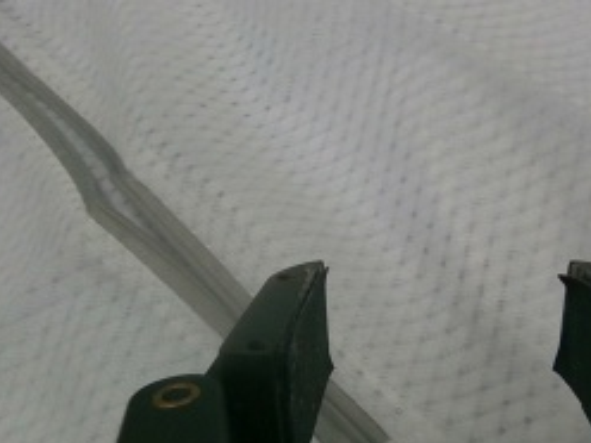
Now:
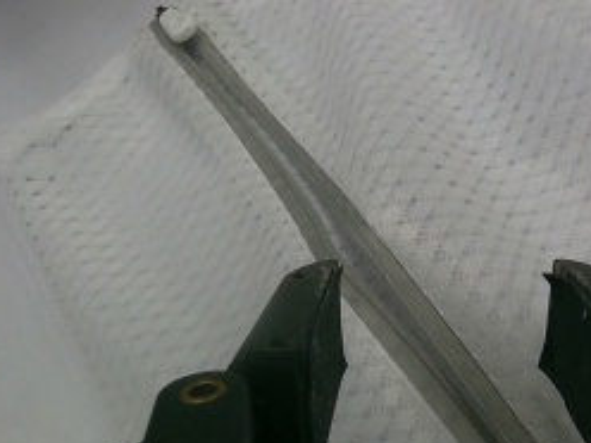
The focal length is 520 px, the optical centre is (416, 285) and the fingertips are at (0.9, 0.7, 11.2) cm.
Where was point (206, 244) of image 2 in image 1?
[0, 217]
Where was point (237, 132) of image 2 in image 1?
[23, 114]
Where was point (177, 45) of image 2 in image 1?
out of view
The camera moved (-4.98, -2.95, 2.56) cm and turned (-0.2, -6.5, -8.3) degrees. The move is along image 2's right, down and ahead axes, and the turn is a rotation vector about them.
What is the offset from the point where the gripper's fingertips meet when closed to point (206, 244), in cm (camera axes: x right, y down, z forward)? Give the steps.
In image 1: (0, 217)
Lens distortion: small
Corrected for the turn = (0, 217) rotated by (0.2, 6.5, 8.3) degrees = (101, 170)
Disparity in x = 101 - 206 = -105 px
Pixels from centre = 101 - 416 = -315 px
Depth = (focal length · move right - pixels from centre · move ahead) / disparity = (520 · (-4.98) - (-315) · 2.56) / (-105) = (-2589.6 - (-806.4)) / (-105) = -1783.2 / (-105) = 17.0 cm
Right of the camera = (x - centre x) · depth / focal length = (206 - 416) · 17.0 / 520 = -6.9 cm
Down from the camera = (y - centre y) · depth / focal length = (244 - 285) · 17.0 / 520 = -1.3 cm
From the fingertips = (right, down, depth) - fingertips = (-6.9, -1.3, 17.0) - (0.9, 0.7, 11.2) = (-7.8, -2.0, 5.8) cm
Between the fingers? no
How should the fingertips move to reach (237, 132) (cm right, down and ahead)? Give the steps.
In image 1: (23, 114)
Lens distortion: small
Corrected for the turn = (23, 114) rotated by (0.2, 6.5, 8.3) degrees = (134, 77)
Disparity in x = 134 - 237 = -103 px
Pixels from centre = 134 - 416 = -282 px
Depth = (focal length · move right - pixels from centre · move ahead) / disparity = (520 · (-4.98) - (-282) · 2.56) / (-103) = (-2589.6 - (-721.92)) / (-103) = -1867.68 / (-103) = 18.1 cm
Right of the camera = (x - centre x) · depth / focal length = (237 - 416) · 18.1 / 520 = -6.2 cm
Down from the camera = (y - centre y) · depth / focal length = (132 - 285) · 18.1 / 520 = -5.3 cm
From the fingertips = (right, down, depth) - fingertips = (-6.2, -5.3, 18.1) - (0.9, 0.7, 11.2) = (-7.1, -6.0, 6.9) cm
Between the fingers? no
